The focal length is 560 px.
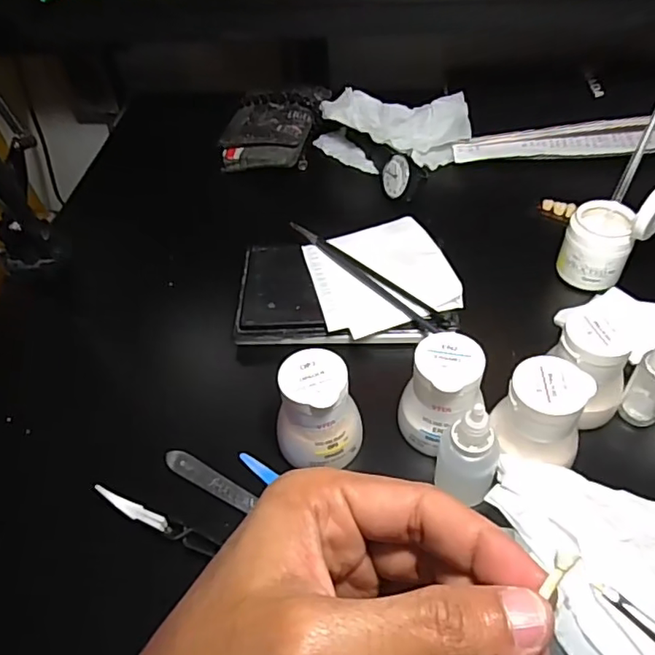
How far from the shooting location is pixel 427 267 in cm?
40.2

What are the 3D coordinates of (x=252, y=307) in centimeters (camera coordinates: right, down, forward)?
(-5.2, -1.4, 39.5)

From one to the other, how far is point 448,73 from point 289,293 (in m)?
0.35

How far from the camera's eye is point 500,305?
0.40 m

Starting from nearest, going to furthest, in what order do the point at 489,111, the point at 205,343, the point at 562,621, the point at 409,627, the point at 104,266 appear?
the point at 409,627, the point at 562,621, the point at 104,266, the point at 205,343, the point at 489,111

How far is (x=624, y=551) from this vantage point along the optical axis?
0.922 feet

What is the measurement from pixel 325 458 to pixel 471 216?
27.3 cm

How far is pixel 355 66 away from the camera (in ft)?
2.02

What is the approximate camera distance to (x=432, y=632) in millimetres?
136

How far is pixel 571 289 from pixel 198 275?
0.33 metres

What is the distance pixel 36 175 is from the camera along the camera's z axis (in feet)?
2.11

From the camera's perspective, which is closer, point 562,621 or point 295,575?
point 295,575

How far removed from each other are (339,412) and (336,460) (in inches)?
1.23

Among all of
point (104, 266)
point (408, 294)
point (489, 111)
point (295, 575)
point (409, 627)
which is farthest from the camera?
point (489, 111)

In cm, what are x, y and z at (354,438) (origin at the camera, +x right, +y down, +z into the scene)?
(1.5, 6.4, 32.3)

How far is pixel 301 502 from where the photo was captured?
0.18m

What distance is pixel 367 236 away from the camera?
0.43m

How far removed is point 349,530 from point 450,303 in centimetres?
22.6

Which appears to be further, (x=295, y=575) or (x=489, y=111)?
(x=489, y=111)

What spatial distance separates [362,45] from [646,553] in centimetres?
53.9

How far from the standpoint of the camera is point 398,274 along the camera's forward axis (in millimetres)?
399

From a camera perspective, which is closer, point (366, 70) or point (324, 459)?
point (324, 459)

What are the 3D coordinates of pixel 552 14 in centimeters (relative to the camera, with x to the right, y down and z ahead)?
(22.6, -31.5, 56.7)
